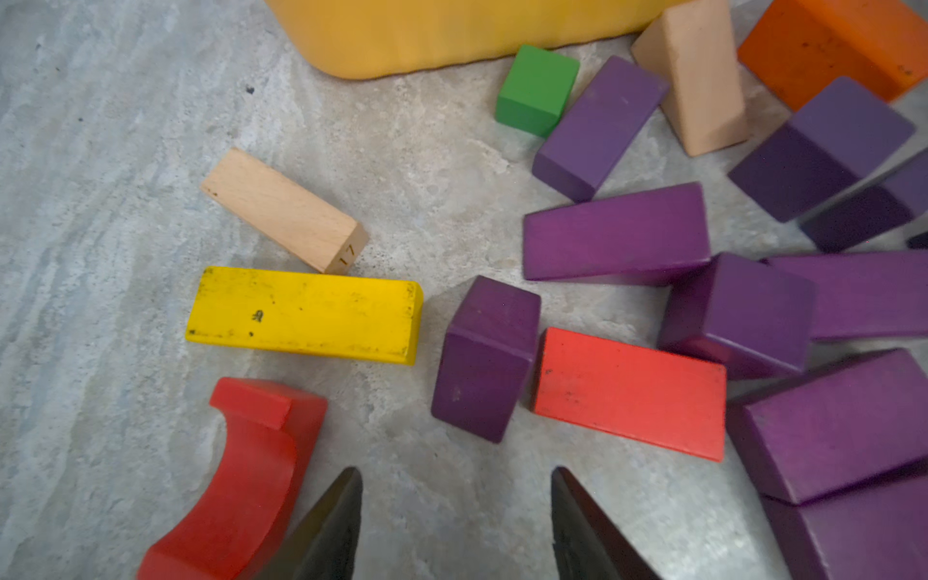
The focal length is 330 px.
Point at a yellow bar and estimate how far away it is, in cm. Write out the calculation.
Position in the image: (303, 314)
Endpoints: (194, 300), (419, 324)
Size in pixels = √((419 - 194)² + (324 - 300)²) = 226 px
Physical size ≈ 9.1 cm
Distance from the camera = focal length × physical size / size in pixels = 330 × 9.1 / 226 = 13.3 cm
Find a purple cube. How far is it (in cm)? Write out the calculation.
Position in the image: (485, 359)
Endpoints: (443, 344), (531, 374)
Size in pixels = √((531 - 443)² + (374 - 344)²) = 93 px
Physical size ≈ 3.0 cm
Distance from the camera = focal length × physical size / size in pixels = 330 × 3.0 / 93 = 10.6 cm
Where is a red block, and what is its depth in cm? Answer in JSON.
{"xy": [630, 393], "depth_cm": 11.0}
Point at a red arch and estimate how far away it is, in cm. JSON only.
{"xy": [240, 478], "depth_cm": 11.3}
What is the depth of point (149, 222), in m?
0.160
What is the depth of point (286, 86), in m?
0.175
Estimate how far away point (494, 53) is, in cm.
16.0
